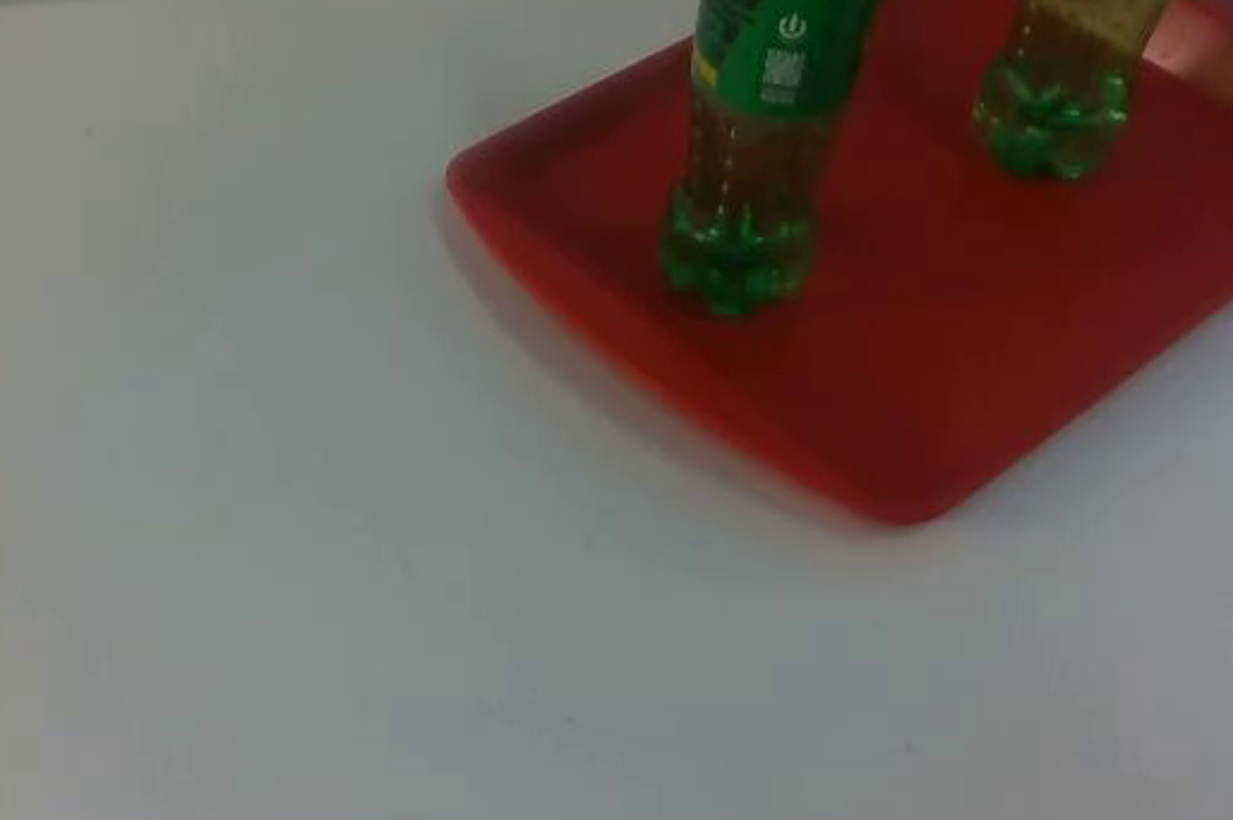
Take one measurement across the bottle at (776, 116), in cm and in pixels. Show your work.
Actual span ≈ 4.9 cm
Opposite edges: (694, 100), (833, 127)
Apparent span = √((833 - 694)² + (127 - 100)²) = 142 px
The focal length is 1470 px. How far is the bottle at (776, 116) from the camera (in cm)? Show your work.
Depth = focal length · actual span / apparent span = 1470 · 4.9 / 142 = 50.7 cm
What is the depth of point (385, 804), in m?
0.440
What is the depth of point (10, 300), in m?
0.578
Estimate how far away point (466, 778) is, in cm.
44.7
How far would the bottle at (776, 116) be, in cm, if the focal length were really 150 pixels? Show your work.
Depth = focal length · actual span / apparent span = 150 · 4.9 / 142 = 5.2 cm
